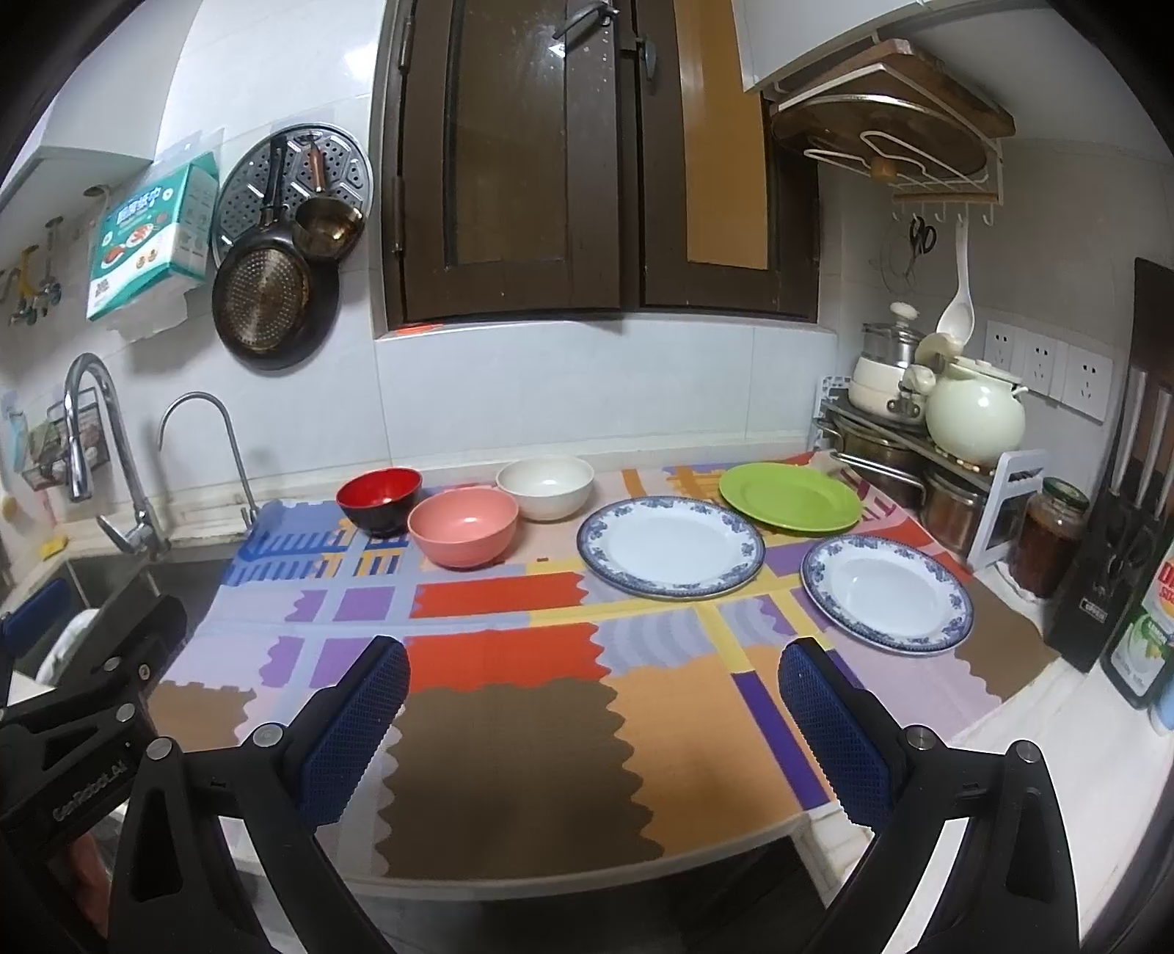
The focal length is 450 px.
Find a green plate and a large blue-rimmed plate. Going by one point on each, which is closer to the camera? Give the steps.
Green plate: pixel (780, 494), depth ≈ 61.5 cm
Large blue-rimmed plate: pixel (666, 548), depth ≈ 50.2 cm
Comparison: 50.2 < 61.5
Closer: large blue-rimmed plate
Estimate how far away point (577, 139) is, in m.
0.444
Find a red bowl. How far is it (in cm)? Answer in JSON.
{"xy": [385, 511], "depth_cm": 48.7}
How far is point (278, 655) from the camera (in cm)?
33.4
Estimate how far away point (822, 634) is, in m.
0.367
